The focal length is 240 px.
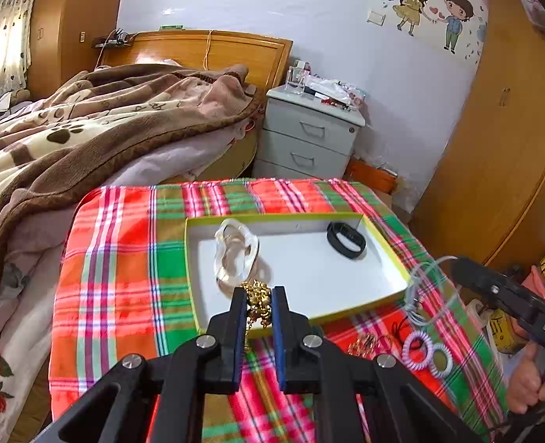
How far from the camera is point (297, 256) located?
317 mm

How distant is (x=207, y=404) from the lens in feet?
0.514

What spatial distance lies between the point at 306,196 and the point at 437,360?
34.2 centimetres

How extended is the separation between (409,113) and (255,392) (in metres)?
1.474

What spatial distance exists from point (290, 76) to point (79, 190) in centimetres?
87.3

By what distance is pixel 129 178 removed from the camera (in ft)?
1.434

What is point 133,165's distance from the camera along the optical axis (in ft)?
1.478

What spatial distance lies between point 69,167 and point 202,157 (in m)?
0.361

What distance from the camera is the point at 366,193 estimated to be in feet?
1.696

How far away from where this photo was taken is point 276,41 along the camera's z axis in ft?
3.398

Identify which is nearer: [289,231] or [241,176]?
[289,231]

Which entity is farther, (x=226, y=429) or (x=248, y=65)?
(x=248, y=65)

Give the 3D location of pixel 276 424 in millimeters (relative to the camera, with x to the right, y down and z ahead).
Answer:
(7, 175, 156)

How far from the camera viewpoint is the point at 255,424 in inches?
5.99

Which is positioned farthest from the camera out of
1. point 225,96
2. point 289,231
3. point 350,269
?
point 225,96

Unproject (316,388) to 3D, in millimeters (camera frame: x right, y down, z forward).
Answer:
(15, 51, 61)

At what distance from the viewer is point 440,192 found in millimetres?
1122

